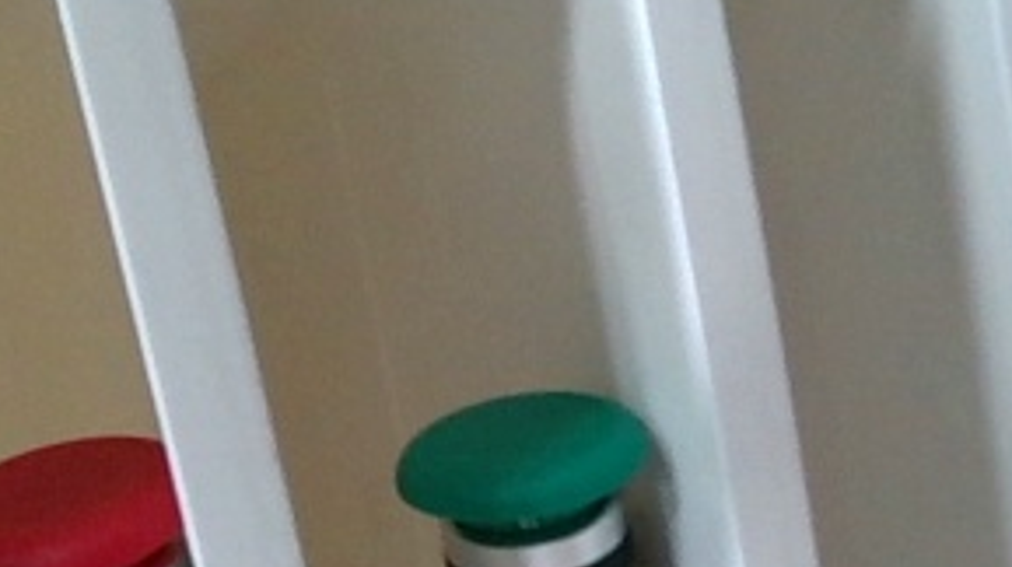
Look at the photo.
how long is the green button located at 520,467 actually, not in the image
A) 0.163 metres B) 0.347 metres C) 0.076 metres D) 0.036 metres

D) 0.036 metres

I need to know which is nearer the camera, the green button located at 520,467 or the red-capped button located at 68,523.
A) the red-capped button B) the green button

A) the red-capped button

